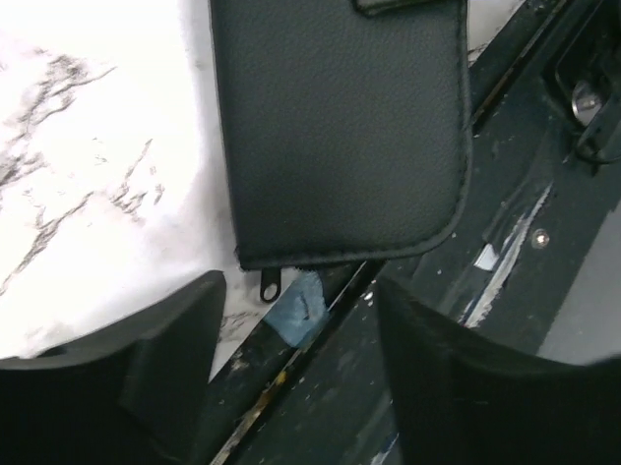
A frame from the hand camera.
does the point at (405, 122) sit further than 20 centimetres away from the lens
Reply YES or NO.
NO
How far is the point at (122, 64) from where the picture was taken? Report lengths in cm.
14.0 centimetres
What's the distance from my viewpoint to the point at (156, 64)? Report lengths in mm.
145 millimetres
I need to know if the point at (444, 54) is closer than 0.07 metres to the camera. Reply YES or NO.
NO
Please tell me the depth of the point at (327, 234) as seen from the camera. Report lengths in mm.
136 millimetres
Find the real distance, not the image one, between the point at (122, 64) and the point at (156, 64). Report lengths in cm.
1.2 centimetres
